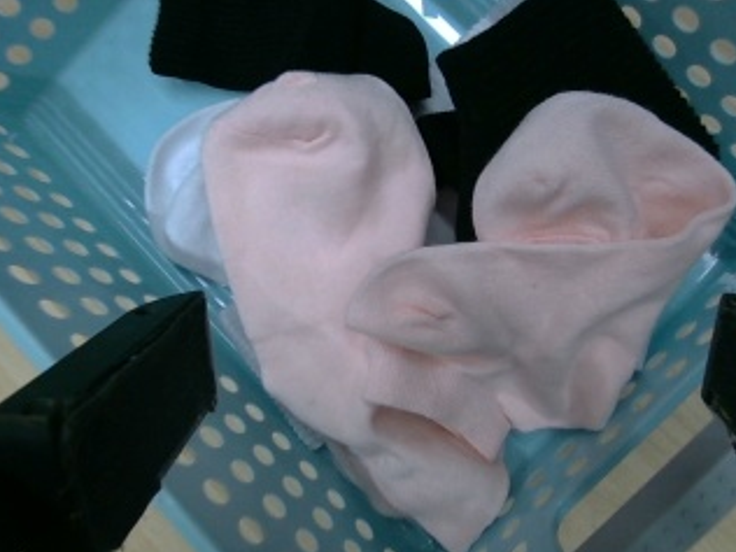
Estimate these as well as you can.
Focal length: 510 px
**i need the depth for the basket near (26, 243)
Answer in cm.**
18 cm

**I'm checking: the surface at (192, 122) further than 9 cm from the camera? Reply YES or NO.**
YES

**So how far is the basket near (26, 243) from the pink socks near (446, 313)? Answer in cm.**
14 cm

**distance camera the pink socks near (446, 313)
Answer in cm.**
16 cm

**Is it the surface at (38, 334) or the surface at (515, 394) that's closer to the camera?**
the surface at (38, 334)

